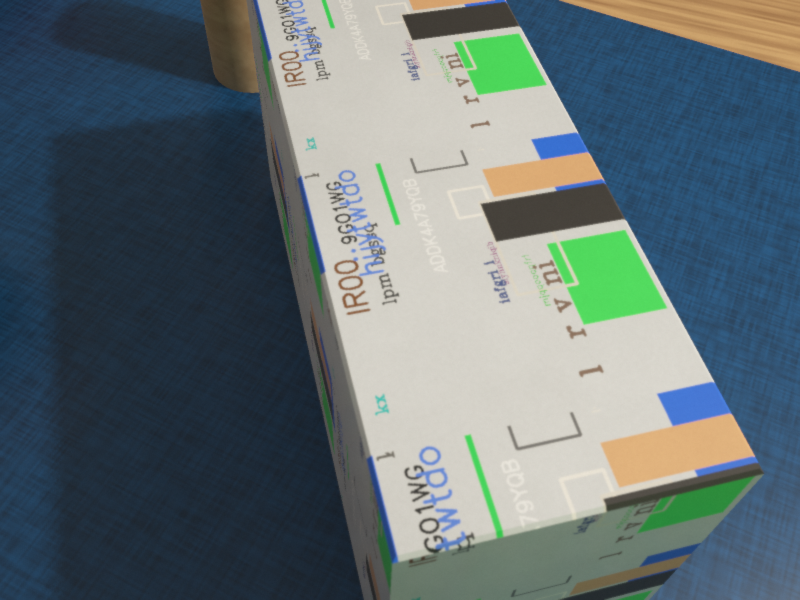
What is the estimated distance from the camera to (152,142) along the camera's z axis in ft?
1.034

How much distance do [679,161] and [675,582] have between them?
0.164 meters

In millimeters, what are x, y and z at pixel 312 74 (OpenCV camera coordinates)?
(-21, -53, 195)

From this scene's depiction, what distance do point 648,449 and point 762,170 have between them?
0.704 feet

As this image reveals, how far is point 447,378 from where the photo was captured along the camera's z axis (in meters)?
0.147

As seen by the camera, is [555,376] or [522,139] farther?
[522,139]

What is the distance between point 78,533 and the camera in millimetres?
225

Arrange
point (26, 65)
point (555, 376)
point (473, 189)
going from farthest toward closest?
point (26, 65) → point (473, 189) → point (555, 376)

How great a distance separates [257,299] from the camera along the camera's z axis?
0.273m

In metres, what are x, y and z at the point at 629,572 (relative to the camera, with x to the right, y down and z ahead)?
(0.047, 0.056, 0.170)

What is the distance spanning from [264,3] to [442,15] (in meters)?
0.045

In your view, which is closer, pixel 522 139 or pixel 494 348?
pixel 494 348

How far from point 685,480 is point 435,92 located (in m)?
0.104

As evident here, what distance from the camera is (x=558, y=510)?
0.133m

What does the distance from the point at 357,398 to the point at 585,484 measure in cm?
4.1

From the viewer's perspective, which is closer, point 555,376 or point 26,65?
point 555,376

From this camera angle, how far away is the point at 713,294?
280 mm

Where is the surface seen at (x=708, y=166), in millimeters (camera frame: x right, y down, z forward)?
(118, -51, 316)

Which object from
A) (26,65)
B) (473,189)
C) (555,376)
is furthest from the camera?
(26,65)

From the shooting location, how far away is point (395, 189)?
173mm

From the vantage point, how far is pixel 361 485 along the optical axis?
157 millimetres

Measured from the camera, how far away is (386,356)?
14.9 cm

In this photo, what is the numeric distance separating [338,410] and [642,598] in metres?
0.084
